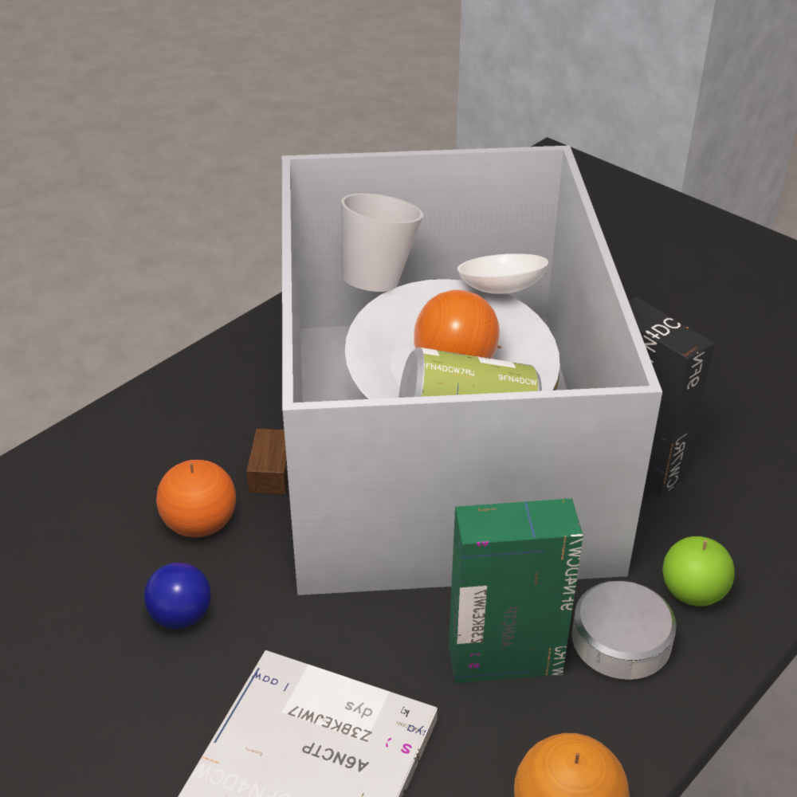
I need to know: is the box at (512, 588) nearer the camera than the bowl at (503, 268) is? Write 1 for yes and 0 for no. 1
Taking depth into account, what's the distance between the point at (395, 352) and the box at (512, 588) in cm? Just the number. 31.1
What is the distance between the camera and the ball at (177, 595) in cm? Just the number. 101.1
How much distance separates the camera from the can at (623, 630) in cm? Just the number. 100.2
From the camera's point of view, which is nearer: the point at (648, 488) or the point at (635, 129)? point at (648, 488)
